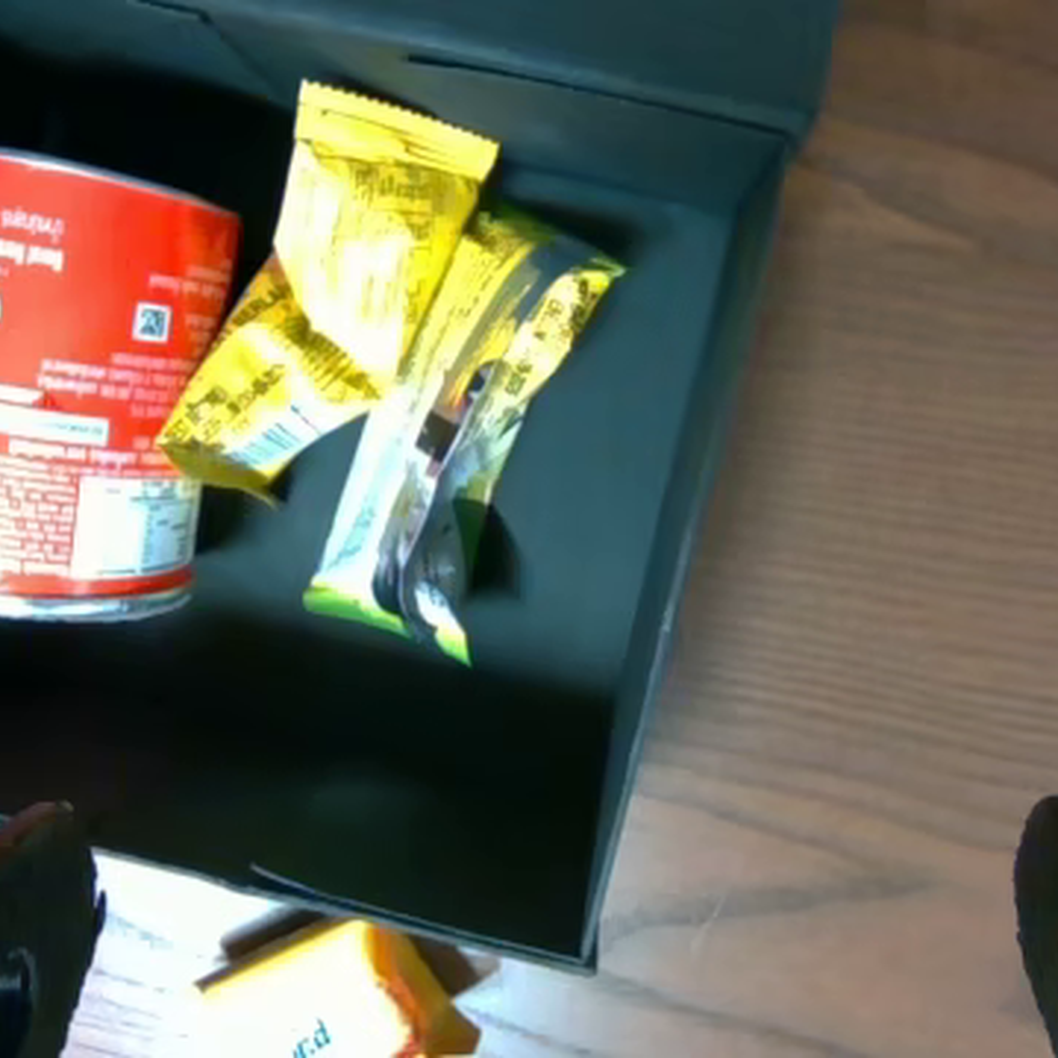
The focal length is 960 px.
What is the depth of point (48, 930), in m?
0.087
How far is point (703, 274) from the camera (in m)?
0.256
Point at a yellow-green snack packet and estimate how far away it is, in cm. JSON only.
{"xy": [527, 280], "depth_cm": 23.2}
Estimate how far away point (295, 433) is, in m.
0.237
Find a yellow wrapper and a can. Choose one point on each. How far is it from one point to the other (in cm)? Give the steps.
Yellow wrapper: at (389, 171), depth ~ 21.8 cm
Can: at (83, 260), depth ~ 20.3 cm
Difference in the image plane ~ 6.8 cm
Depth difference = 21.8 - 20.3 = 1.5 cm
Total distance = sqrt(difference in the image plane**2 + depth difference**2) = sqrt(6.8**2 + 1.5**2) = 7.0 cm
